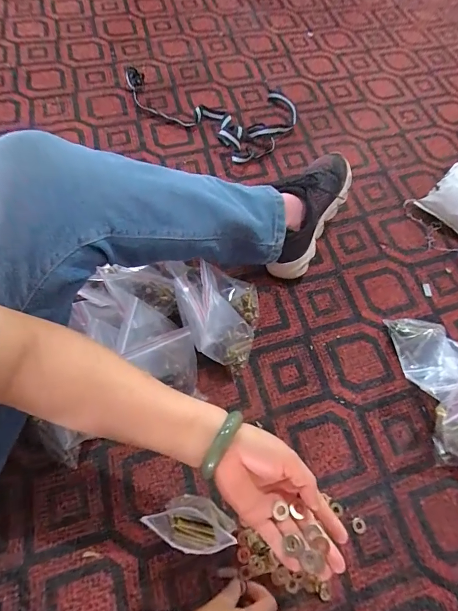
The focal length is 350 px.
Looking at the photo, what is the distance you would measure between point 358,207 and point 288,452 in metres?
0.547

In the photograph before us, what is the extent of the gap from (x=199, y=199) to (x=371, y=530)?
0.480 metres

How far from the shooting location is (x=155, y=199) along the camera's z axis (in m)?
0.410

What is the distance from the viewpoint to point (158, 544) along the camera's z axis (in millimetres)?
434

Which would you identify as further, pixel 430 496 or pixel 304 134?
pixel 304 134

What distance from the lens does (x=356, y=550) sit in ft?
1.456

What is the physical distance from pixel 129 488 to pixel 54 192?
37.5 centimetres

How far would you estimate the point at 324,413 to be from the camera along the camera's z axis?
51.9 cm

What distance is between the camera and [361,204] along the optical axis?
0.716 meters

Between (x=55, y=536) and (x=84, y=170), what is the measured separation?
0.435m

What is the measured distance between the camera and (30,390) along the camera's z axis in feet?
0.991

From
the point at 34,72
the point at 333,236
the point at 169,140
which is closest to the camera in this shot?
the point at 333,236

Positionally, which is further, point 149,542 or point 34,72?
point 34,72

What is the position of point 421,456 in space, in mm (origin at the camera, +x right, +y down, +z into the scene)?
(272, 214, 496)

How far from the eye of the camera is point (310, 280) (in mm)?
620

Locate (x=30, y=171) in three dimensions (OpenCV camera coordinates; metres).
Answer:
(-0.188, -0.127, 0.332)

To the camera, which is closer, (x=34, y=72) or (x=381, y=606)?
(x=381, y=606)

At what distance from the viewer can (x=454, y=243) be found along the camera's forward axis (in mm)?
667

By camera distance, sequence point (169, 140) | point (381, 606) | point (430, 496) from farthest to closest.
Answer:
point (169, 140) > point (430, 496) > point (381, 606)

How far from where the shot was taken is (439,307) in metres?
0.608

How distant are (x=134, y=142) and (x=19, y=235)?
490mm

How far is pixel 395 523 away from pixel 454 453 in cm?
12.7

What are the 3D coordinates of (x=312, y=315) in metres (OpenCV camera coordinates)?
(0.140, 0.017, 0.589)
